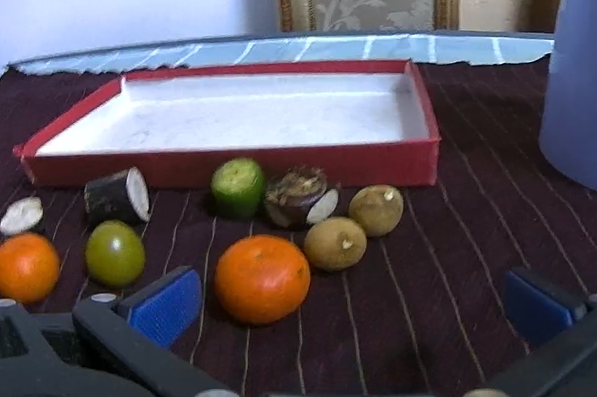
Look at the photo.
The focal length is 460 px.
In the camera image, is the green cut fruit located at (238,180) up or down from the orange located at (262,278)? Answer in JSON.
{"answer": "up"}
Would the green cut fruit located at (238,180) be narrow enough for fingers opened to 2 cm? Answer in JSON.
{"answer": false}
